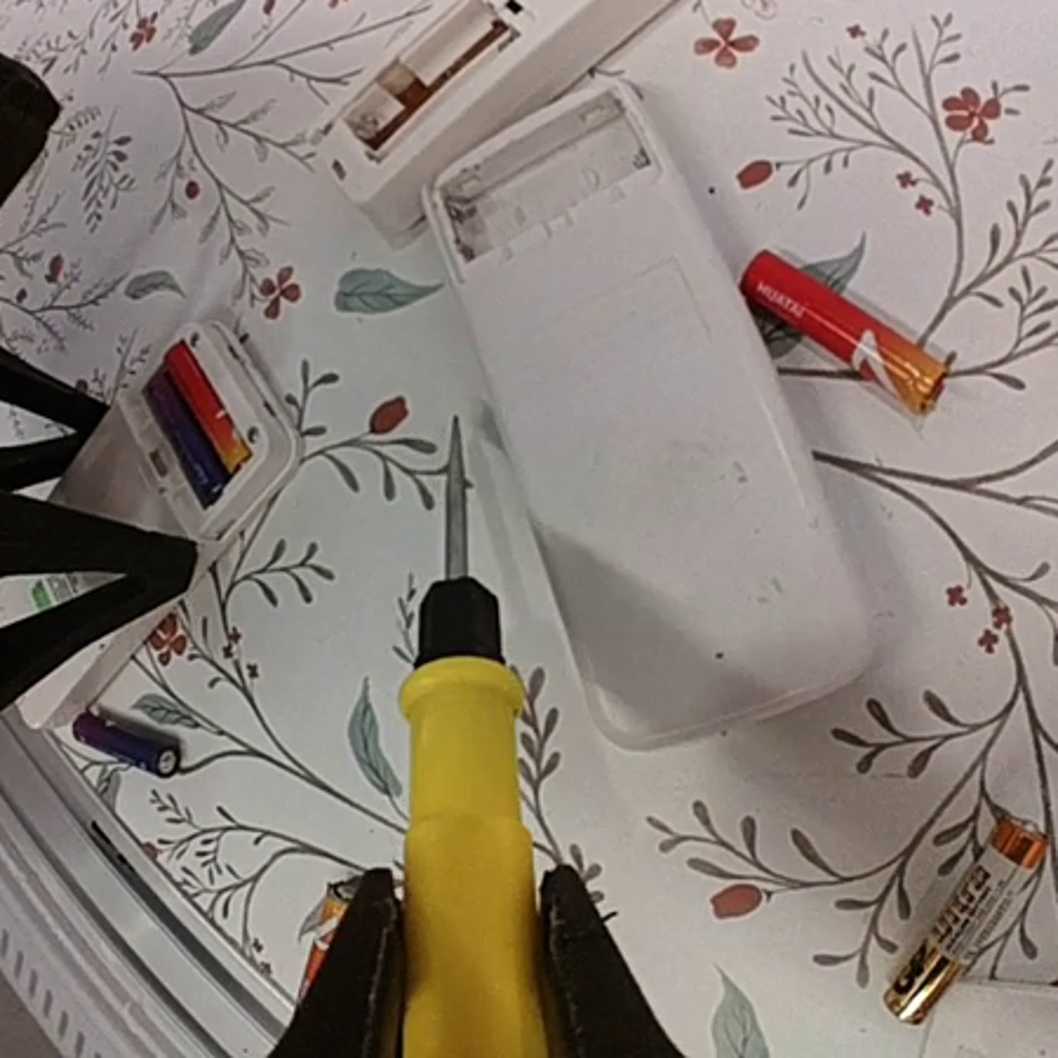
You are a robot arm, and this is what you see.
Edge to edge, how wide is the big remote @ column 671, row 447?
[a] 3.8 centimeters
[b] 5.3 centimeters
b

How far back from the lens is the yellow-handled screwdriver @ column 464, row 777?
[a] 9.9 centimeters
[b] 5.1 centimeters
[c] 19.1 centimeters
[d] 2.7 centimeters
a

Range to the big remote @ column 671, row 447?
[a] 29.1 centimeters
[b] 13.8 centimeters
b

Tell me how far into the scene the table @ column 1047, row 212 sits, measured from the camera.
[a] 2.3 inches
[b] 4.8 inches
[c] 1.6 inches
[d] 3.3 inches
b

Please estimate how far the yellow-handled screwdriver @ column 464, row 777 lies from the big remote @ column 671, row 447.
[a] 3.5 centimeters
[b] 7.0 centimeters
b

